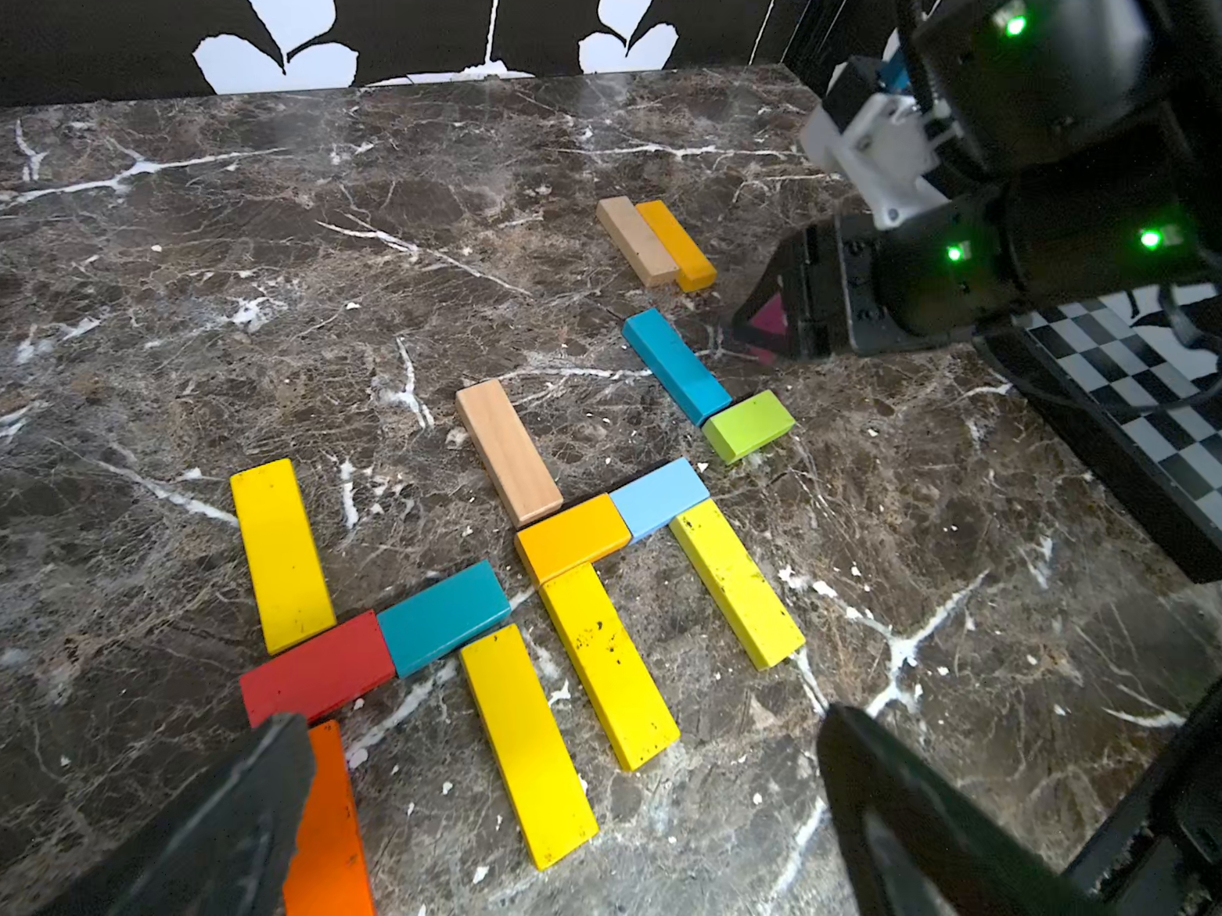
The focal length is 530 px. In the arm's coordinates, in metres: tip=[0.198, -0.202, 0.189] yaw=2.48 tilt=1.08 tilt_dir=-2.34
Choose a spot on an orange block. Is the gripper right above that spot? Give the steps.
Orange block: at (328, 885)
Where the gripper would land: (480, 784)
Offset right in the image ~ -0.057 m
Offset up in the image ~ -0.031 m
Image right, in the arm's axes = (cos(yaw), sin(yaw)) = (cos(2.48), sin(2.48)) = (-0.789, 0.614)
Image up, in the arm's axes = (-sin(yaw), cos(yaw)) = (-0.614, -0.789)
Move = offset right * image right + offset up * image up = -0.057 * (-0.789, 0.614) + (-0.031) * (-0.614, -0.789) = (0.064, -0.011) m
Goal = tip + move = (0.198, -0.202) + (0.064, -0.011) = (0.262, -0.213) m
Distance to move = sqrt(0.064**2 + (-0.011)**2) = 0.065 m
Lined up (within 0.02 m)? 0.065 >= 0.02, so no
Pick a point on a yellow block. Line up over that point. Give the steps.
Yellow block: at (547, 793)
Where the gripper would land: (480, 784)
Offset right in the image ~ 0.028 m
Offset up in the image ~ -0.003 m
Image right, in the arm's axes = (cos(yaw), sin(yaw)) = (cos(2.48), sin(2.48)) = (-0.789, 0.614)
Image up, in the arm's axes = (-sin(yaw), cos(yaw)) = (-0.614, -0.789)
Move = offset right * image right + offset up * image up = 0.028 * (-0.789, 0.614) + (-0.003) * (-0.614, -0.789) = (-0.020, 0.020) m
Goal = tip + move = (0.198, -0.202) + (-0.020, 0.020) = (0.178, -0.182) m
Distance to move = sqrt((-0.020)**2 + 0.020**2) = 0.028 m
Already lined up (within 0.02 m)? 0.028 >= 0.02, so no
